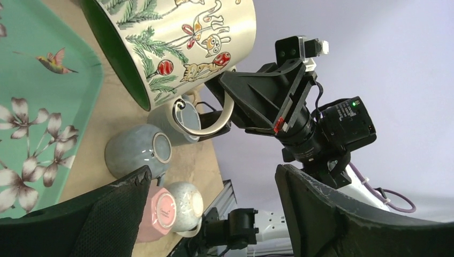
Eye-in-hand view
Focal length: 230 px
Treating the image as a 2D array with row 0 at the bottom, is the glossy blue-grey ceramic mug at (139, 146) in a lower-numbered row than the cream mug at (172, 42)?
Yes
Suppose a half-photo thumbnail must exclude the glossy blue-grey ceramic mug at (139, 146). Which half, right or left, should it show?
Right
